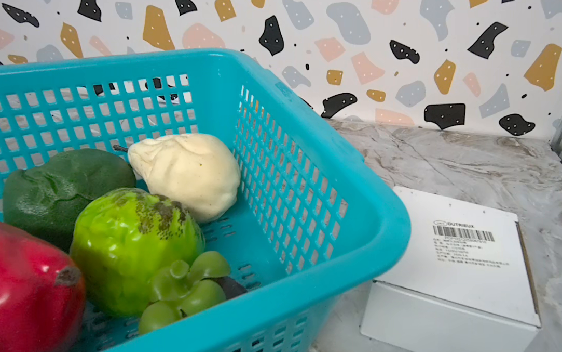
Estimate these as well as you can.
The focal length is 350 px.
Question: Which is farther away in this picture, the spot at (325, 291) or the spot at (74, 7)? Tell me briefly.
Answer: It's the spot at (74, 7).

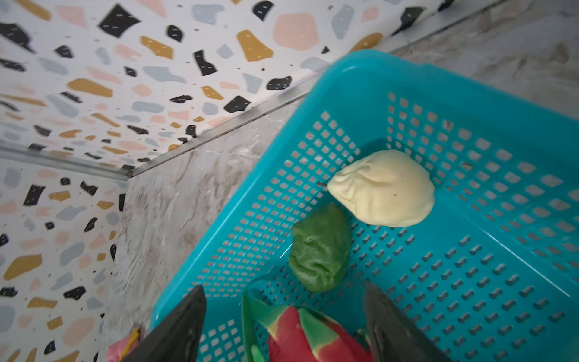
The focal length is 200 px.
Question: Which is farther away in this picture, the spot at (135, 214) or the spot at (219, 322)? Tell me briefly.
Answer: It's the spot at (135, 214).

